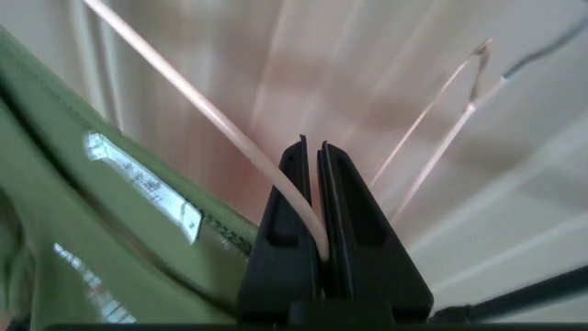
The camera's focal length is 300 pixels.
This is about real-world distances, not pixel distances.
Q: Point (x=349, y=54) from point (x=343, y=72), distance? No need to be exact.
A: Around 3 cm.
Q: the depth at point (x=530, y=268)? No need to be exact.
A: Around 73 cm.
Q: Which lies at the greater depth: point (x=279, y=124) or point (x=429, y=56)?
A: Point (x=279, y=124).
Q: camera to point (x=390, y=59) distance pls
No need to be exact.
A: Around 46 cm.
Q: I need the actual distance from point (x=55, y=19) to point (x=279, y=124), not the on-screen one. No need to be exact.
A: Around 41 cm.
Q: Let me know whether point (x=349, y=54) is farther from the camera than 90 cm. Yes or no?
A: No.
